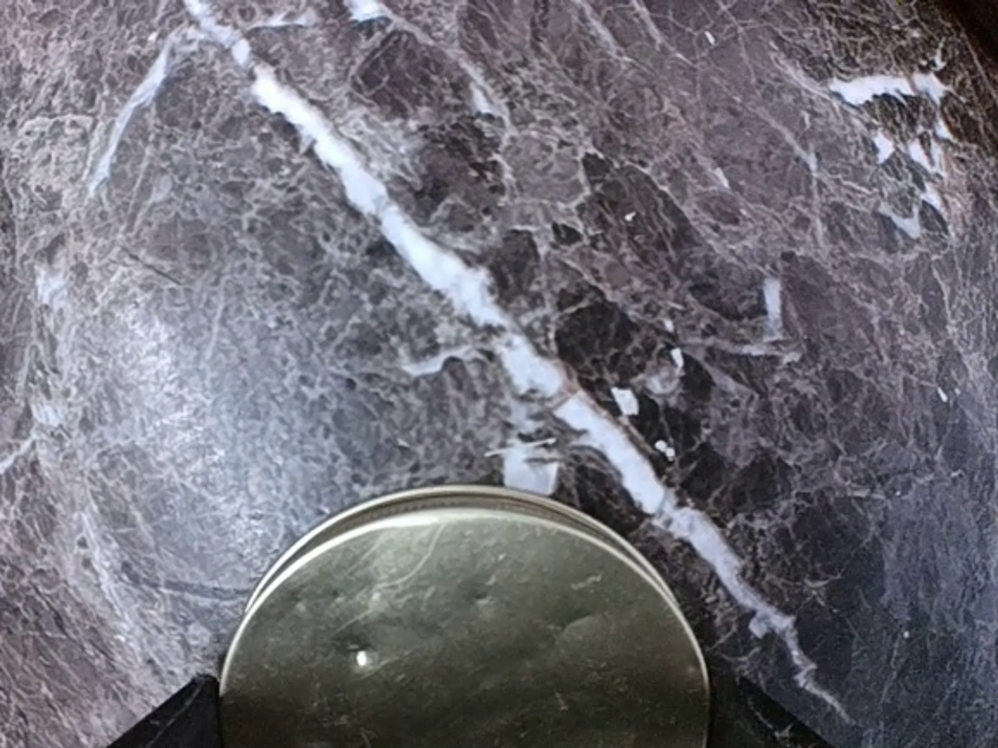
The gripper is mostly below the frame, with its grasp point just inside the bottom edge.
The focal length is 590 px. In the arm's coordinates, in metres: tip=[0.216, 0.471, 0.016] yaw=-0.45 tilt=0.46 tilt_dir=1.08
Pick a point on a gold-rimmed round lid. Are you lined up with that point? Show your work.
Gold-rimmed round lid: pixel (456, 665)
Spot straight below the gripper: (467, 716)
Error right in the picture ≈ -0.001 m
Error up in the picture ≈ 0.014 m
Picture right, in the arm's axes = (cos(yaw), sin(yaw)) = (cos(-0.45), sin(-0.45)) = (0.900, -0.435)
Picture up, in the arm's axes = (-sin(yaw), cos(yaw)) = (0.435, 0.900)
Move = error right × picture right + error up × picture up = -0.001 × (0.900, -0.435) + 0.014 × (0.435, 0.900) = (0.005, 0.013) m
Target = tip + move = (0.216, 0.471) + (0.005, 0.013) = (0.221, 0.484) m
Length of the move = √(0.005² + 0.013²) = 0.014 m
Lined up (within 0.02 m)? 0.014 < 0.02, so yes
